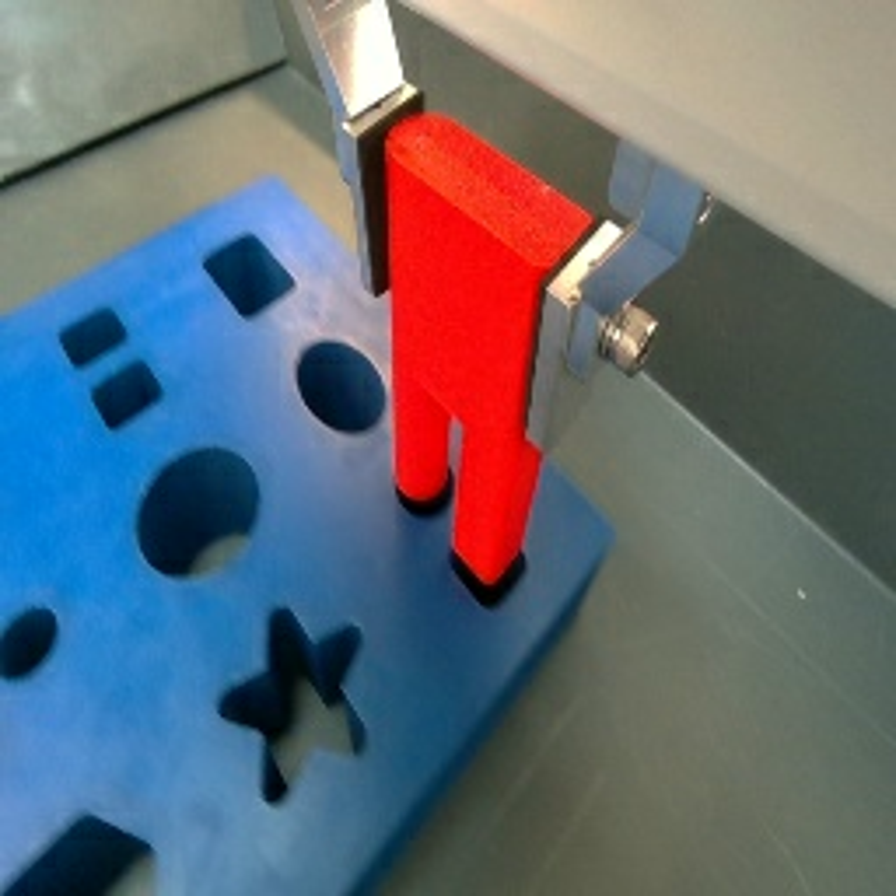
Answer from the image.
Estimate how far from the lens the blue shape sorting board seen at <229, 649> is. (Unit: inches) 6.9 in
